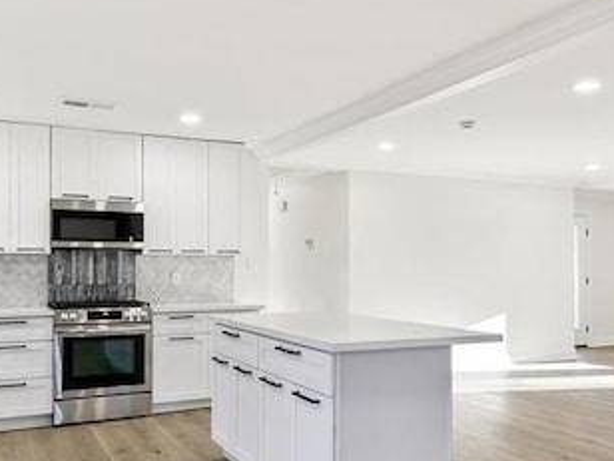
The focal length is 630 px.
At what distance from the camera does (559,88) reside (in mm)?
4217

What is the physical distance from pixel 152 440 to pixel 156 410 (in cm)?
77

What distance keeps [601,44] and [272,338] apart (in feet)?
7.37

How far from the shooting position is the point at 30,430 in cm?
466

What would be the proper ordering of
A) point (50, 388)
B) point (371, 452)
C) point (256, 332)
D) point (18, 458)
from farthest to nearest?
point (50, 388) → point (18, 458) → point (256, 332) → point (371, 452)

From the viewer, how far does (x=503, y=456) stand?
4.10 metres

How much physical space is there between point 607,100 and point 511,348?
4.46m

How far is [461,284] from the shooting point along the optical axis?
25.9ft

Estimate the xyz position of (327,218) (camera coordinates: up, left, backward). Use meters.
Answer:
(0.13, -0.24, -7.63)

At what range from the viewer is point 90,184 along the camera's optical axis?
17.3 ft

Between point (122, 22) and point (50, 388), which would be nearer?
point (122, 22)

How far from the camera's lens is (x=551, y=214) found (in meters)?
8.71

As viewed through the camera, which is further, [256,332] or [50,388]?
[50,388]

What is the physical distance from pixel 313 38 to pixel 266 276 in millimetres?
3270

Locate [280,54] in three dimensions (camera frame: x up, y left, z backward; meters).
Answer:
(0.98, 0.16, -3.59)

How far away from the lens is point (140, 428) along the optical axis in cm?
472

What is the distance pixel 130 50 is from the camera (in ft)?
11.4

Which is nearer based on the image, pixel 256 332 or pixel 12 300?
pixel 256 332

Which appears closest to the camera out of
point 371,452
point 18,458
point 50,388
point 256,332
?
point 371,452

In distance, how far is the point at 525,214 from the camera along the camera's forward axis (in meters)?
8.50

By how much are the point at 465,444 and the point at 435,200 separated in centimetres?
393

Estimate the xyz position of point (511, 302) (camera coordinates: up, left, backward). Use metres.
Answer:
(-0.95, -2.64, -8.27)

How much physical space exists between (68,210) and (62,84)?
4.41 feet
